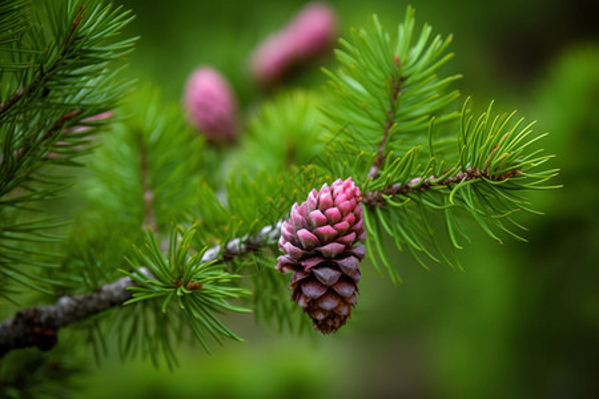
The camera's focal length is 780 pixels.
[request] What distance separates the small twig @ [429, 185] from the camera? A rough figure will do.
[reply] 10 inches
[request] Is it the blurred pink cone @ [210, 105] or the pink pine cone @ [325, 253] that's farther from the camera?
[reply] the blurred pink cone
[request] Camera distance of the spot at [380, 83]? A rough figure will do.
[reply] 11 inches
[request] How much distance separates the camera from the spot at [37, 71]? A rough figure will do.
[reply] 10 inches
[request] For the spot at [372, 53] and the spot at [318, 256], which is farther from the camera?
[reply] the spot at [372, 53]
[request] Quick check: how far is the pink pine cone @ [325, 253] from the blurred pink cone @ [210, 105]? A rough figure will do.
[reply] 7 inches
[request] How distant is the small twig @ [429, 185] from the spot at [372, 53]? A rough figure will do.
[reply] 2 inches
[request] how far is it the spot at [318, 256] to the spot at [380, 83]
A rough figure will do.
[reply] 3 inches
